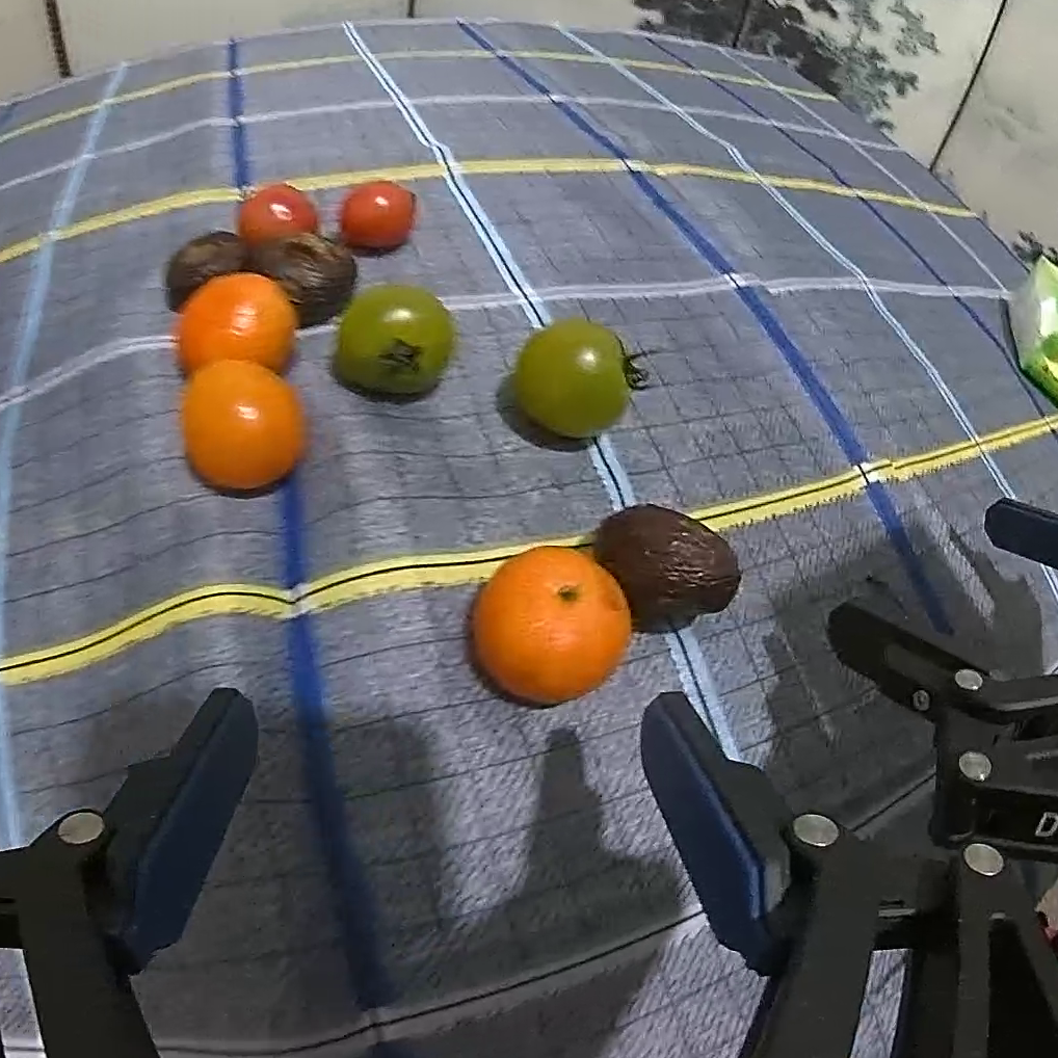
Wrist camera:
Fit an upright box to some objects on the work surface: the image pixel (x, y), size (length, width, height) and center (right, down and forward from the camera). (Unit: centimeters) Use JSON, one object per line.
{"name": "orange fruit", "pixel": [551, 625], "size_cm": [3.4, 3.4, 2.6], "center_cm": [0.4, 2.7, 15.4]}
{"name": "orange fruit", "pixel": [242, 425], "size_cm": [3.4, 3.0, 2.9], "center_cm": [-8.0, -2.5, 16.6]}
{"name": "green tomato", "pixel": [574, 377], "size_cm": [3.3, 2.9, 3.2], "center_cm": [1.3, -4.2, 19.3]}
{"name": "green tomato", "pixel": [396, 340], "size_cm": [3.6, 2.4, 3.1], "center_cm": [-4.2, -5.6, 19.1]}

